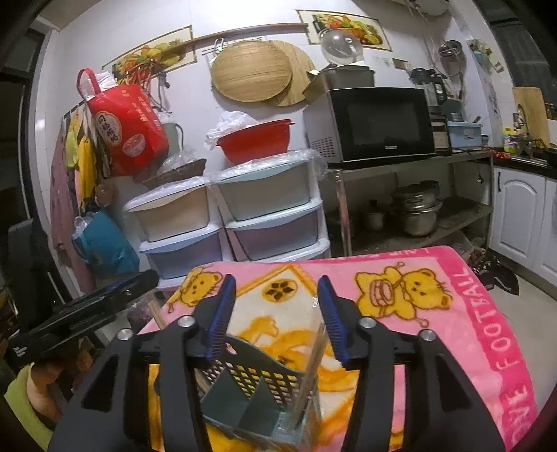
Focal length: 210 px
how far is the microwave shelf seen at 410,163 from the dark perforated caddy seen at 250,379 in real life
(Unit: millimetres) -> 813 mm
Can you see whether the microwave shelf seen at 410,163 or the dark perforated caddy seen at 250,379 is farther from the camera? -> The microwave shelf
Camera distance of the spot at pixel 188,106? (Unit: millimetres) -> 842 mm
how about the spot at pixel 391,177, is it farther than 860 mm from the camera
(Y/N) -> Y
